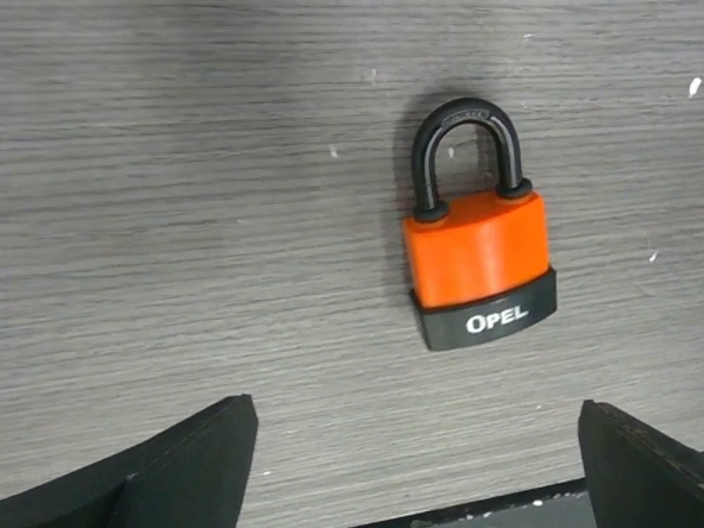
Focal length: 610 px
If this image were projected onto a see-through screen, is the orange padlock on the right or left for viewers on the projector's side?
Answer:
right
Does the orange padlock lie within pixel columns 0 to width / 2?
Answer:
no
